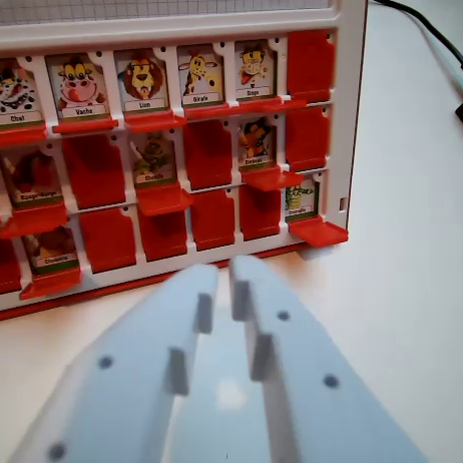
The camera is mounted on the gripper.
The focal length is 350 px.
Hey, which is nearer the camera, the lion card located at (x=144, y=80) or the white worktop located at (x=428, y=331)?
The lion card
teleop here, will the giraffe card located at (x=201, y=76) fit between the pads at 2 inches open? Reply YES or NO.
YES
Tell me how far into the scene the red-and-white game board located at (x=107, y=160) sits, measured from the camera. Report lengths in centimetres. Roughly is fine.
~18 centimetres
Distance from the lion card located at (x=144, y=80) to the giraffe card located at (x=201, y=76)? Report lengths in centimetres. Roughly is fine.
~3 centimetres
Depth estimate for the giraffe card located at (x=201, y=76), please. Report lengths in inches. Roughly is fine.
~7 inches
